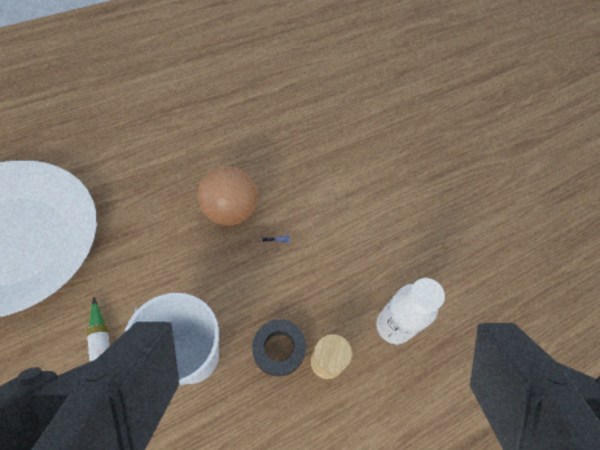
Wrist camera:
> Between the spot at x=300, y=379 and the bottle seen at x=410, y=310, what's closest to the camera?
The bottle seen at x=410, y=310, it seems.
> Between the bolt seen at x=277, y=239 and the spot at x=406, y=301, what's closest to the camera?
The spot at x=406, y=301, it seems.
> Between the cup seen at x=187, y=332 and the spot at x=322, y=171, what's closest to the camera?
The cup seen at x=187, y=332, it seems.
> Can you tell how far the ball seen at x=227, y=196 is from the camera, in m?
Depth: 0.450m.
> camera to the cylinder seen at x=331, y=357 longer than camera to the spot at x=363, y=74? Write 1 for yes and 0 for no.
0
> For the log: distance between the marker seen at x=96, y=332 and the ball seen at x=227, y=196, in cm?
I'd say 19.2cm.
